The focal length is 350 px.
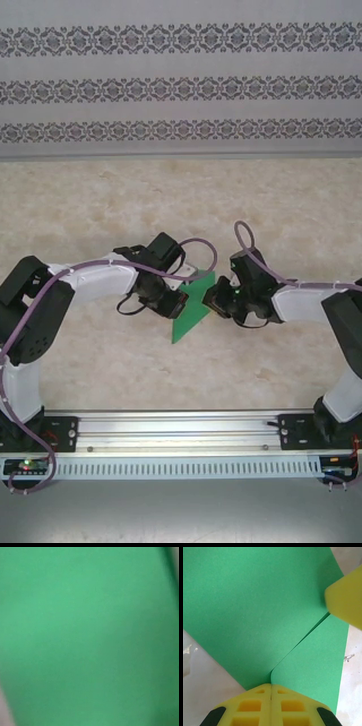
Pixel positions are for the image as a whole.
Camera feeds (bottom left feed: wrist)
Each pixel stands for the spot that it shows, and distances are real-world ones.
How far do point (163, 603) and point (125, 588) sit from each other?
0.011 m

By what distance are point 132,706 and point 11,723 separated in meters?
0.083

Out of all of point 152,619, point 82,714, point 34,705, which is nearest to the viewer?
point 152,619

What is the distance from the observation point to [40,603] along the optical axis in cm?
11.0

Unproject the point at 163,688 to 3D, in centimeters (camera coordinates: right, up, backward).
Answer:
(1.8, -1.2, -8.1)

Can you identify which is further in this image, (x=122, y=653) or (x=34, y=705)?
(x=34, y=705)

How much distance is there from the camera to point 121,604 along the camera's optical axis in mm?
84

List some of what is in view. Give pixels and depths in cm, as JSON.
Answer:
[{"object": "paper", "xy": [87, 629], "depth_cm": 9.6}]

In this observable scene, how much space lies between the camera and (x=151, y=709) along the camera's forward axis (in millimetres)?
85

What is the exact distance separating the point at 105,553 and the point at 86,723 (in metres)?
0.054

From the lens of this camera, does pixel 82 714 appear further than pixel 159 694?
Yes

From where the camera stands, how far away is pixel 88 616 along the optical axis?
94 mm

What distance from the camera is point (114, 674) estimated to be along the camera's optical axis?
0.304ft

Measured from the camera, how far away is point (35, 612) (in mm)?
114

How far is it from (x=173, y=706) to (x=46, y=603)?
0.165ft

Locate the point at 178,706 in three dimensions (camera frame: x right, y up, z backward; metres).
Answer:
(0.021, -0.017, -0.079)

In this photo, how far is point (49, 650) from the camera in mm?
114

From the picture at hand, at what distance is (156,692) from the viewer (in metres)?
0.083
